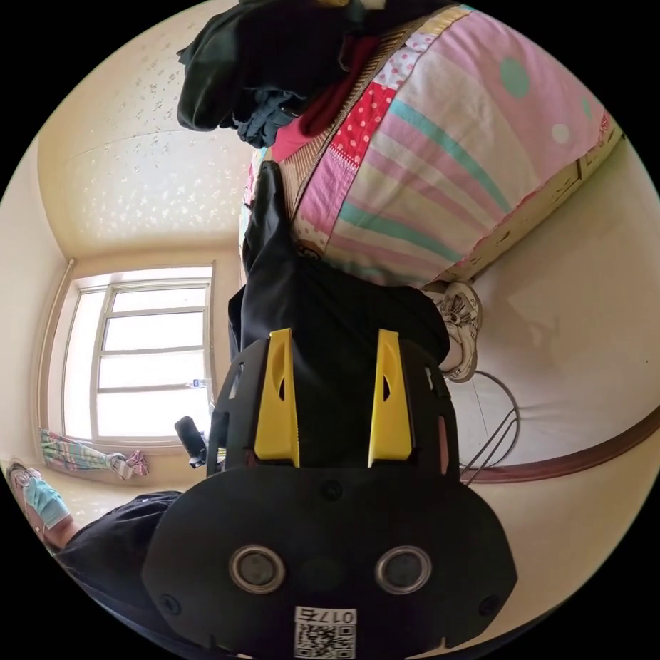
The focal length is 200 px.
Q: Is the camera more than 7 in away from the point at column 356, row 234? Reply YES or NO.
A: YES
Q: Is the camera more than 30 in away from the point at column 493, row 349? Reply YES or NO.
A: NO
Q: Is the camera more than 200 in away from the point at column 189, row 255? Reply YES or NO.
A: NO
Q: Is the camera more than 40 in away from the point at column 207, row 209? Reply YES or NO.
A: YES
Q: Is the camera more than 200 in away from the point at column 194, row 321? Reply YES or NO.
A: NO
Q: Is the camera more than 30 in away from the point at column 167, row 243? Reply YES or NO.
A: YES
